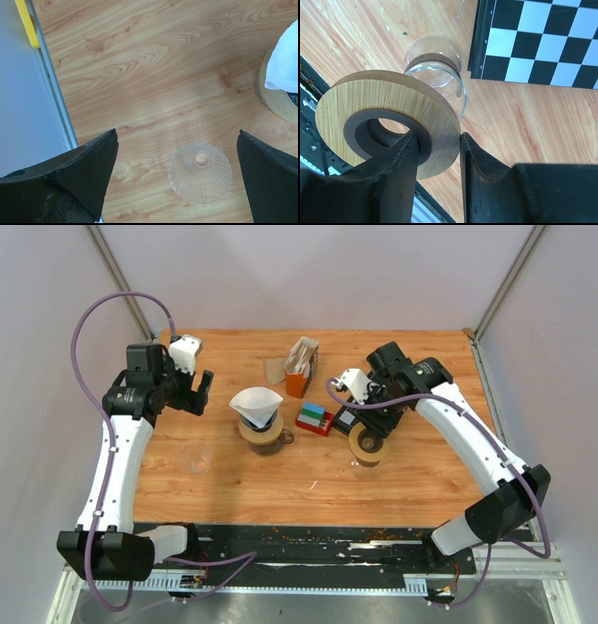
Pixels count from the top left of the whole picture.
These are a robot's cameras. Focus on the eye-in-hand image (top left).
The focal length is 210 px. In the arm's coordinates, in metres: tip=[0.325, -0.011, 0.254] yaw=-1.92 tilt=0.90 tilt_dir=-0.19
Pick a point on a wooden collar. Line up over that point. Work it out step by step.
Wooden collar: at (278, 106)
Where the gripper would land: (201, 118)
Error right in the picture ~ 0.106 m
Error up in the picture ~ 0.024 m
Picture right, in the arm's axes = (cos(yaw), sin(yaw)) = (cos(-1.92), sin(-1.92)) = (-0.342, -0.940)
Picture up, in the arm's axes = (-sin(yaw), cos(yaw)) = (0.940, -0.342)
Move = error right * picture right + error up * picture up = 0.106 * (-0.342, -0.940) + 0.024 * (0.940, -0.342) = (-0.014, -0.108) m
Target = tip + move = (0.325, -0.011) + (-0.014, -0.108) = (0.311, -0.119) m
Distance to move = sqrt((-0.014)**2 + (-0.108)**2) = 0.109 m
Lined up to begin with (within 0.02 m)? 0.109 >= 0.02, so no
